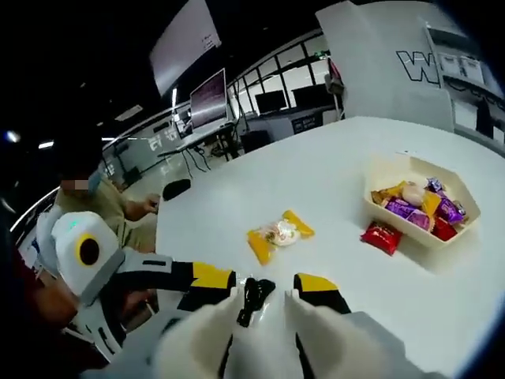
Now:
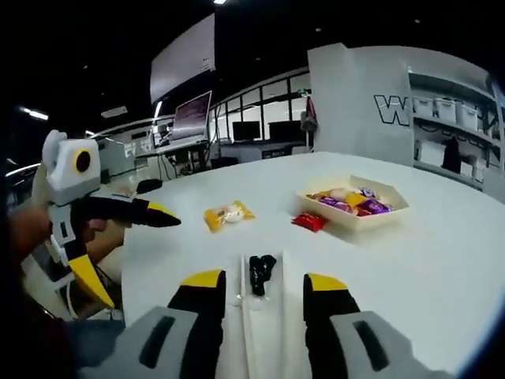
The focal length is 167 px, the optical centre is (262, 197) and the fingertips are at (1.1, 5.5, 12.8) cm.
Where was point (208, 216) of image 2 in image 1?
[254, 240]
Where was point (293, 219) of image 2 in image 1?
[361, 235]
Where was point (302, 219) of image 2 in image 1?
[374, 235]
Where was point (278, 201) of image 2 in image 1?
[336, 201]
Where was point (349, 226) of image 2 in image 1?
[429, 246]
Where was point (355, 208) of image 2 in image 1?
[432, 217]
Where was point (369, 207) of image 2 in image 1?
[443, 211]
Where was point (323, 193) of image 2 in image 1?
[391, 192]
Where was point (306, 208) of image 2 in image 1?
[376, 217]
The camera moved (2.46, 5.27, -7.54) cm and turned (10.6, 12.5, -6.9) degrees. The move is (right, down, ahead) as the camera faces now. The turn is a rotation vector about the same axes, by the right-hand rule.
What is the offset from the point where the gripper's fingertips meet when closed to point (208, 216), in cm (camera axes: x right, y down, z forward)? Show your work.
Match in image 1: (254, 240)
Lens distortion: small
Corrected for the turn = (254, 240) rotated by (-10.6, -12.5, 6.9) degrees = (207, 274)
Parallax in y = 274 − 216 = 58 px
Pixels from centre = 274 − 197 = 77 px
Depth = (focal length × move down − pixels from centre × move ahead) ÷ parallax = (167 × 5.27 − 77 × (-7.54)) ÷ 58 = (880.09 − (-580.58)) ÷ 58 = 1460.67 ÷ 58 = 25.2 cm
Right of the camera ≈ -8.4 cm
Down from the camera ≈ 3.0 cm
From the fingertips = (right, down, depth) − fingertips = (-8.4, 3.0, 25.2) − (1.1, 5.5, 12.8) = (-9.5, -2.5, 12.4) cm
Would the fingertips close on that exact spot? no
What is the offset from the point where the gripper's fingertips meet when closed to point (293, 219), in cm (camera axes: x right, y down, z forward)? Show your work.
Match in image 1: (361, 235)
Lens distortion: too large to triangulate
Estimated depth ≈ 24.7 cm
Right of the camera = (x − centre x) × depth ÷ focal length = (293 − 262) × 24.7 ÷ 167 = 4.6 cm
Down from the camera = (y − centre y) × depth ÷ focal length = (219 − 197) × 24.7 ÷ 167 = 3.3 cm
From the fingertips = (right, down, depth) − fingertips = (4.6, 3.3, 24.7) − (1.1, 5.5, 12.8) = (3.5, -2.2, 11.9) cm
Would the fingertips close on that exact spot? no
